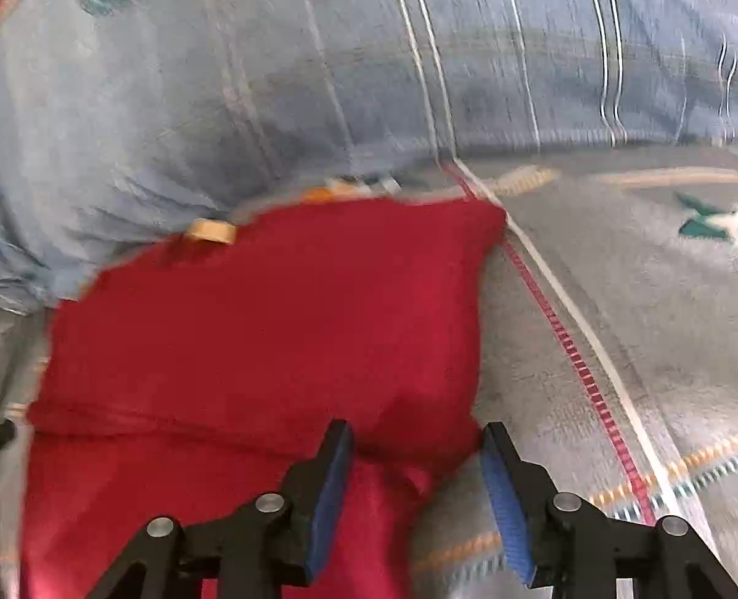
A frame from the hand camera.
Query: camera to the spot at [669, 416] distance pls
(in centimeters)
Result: 10.8
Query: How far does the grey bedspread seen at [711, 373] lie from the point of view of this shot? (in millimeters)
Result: 108
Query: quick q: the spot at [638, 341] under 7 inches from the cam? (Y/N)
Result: Y
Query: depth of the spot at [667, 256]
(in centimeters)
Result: 15.3
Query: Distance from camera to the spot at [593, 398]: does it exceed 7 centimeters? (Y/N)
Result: Y
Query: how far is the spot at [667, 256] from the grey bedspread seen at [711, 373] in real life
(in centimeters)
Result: 7.1
